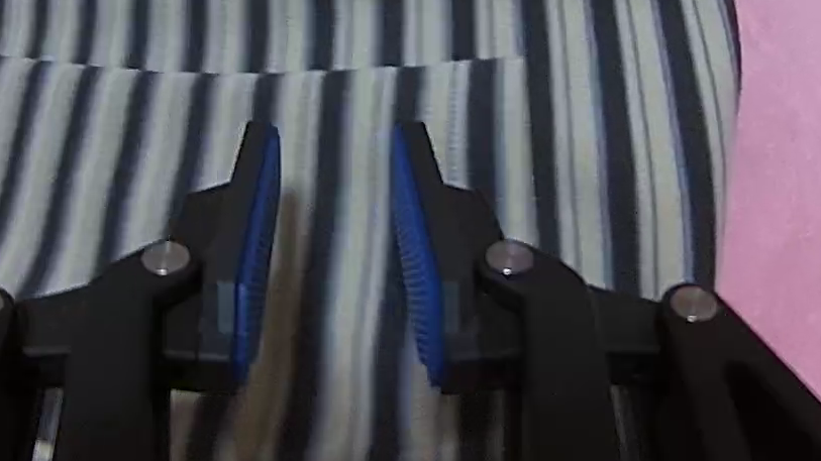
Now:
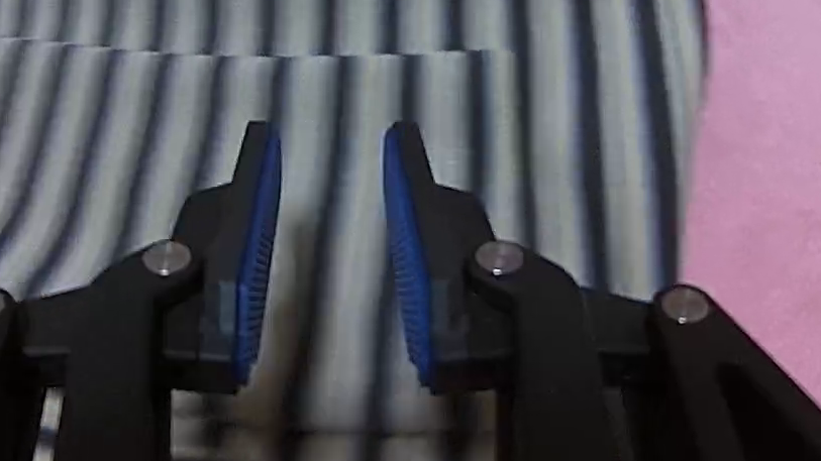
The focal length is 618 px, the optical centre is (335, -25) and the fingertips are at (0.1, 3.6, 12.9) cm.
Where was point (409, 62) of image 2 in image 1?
[413, 73]
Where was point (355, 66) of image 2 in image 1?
[354, 79]
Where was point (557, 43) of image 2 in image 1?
[576, 50]
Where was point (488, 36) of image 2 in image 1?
[499, 44]
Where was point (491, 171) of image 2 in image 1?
[506, 188]
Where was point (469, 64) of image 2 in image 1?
[479, 73]
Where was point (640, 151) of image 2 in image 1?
[669, 166]
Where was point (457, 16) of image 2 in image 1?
[466, 23]
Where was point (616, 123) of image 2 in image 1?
[642, 134]
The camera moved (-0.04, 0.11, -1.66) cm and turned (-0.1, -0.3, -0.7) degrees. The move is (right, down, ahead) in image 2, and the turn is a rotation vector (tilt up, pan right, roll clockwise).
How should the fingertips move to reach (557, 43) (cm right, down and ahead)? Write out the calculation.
Match in image 1: (576, 50)
Lens distortion: small
Corrected for the turn = (576, 50) rotated by (0.1, 0.3, 0.7) degrees = (579, 52)
Parallax in x = 579 − 557 = 22 px
Pixels from centre = 579 − 335 = 244 px
Depth = (focal length × move right − pixels from centre × move ahead) ÷ parallax = (618 × (-0.04) − 244 × (-1.66)) ÷ 22 = (-24.72 − (-405.04)) ÷ 22 = 380.32 ÷ 22 = 17.3 cm
Right of the camera ≈ 6.6 cm
Down from the camera ≈ 2.0 cm
From the fingertips = (right, down, depth) − fingertips = (6.6, 2.0, 17.3) − (0.1, 3.6, 12.9) = (6.5, -1.6, 4.4) cm
Between the fingers? no
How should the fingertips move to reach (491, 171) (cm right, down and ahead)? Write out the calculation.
Match in image 1: (506, 188)
Lens distortion: too large to triangulate
Depth ≈ 14.8 cm
Right of the camera ≈ 4.0 cm
Down from the camera ≈ 5.0 cm
From the fingertips = (right, down, depth) − fingertips = (4.0, 5.0, 14.8) − (0.1, 3.6, 12.9) = (3.9, 1.4, 1.9) cm
Between the fingers? maybe
